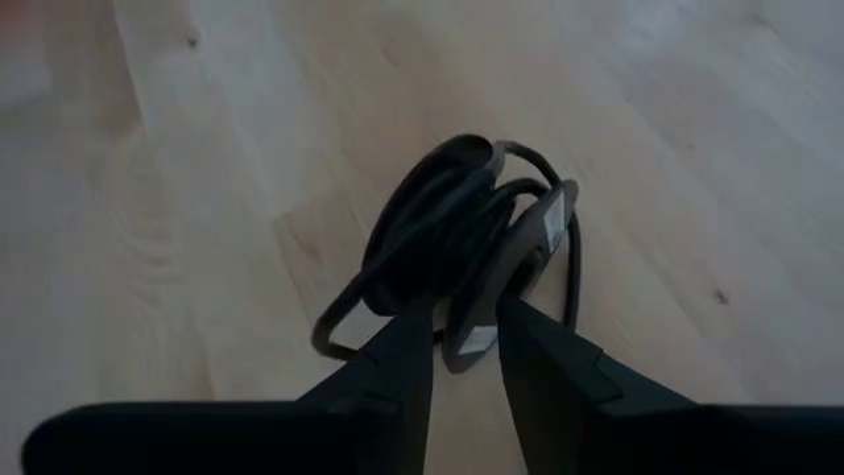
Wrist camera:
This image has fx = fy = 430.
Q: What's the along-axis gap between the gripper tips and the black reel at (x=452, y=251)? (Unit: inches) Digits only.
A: 0.4
